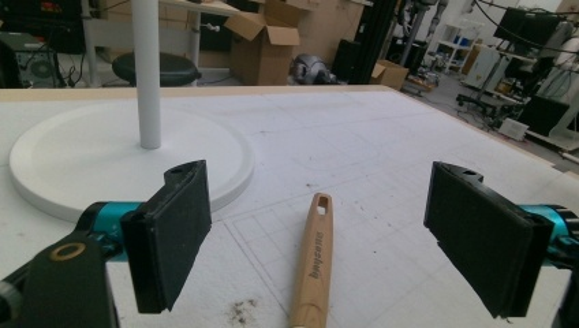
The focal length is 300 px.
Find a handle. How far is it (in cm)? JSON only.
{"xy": [313, 263], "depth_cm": 19.9}
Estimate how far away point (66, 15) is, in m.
2.178
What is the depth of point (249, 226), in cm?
24.6
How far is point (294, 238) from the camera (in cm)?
24.5
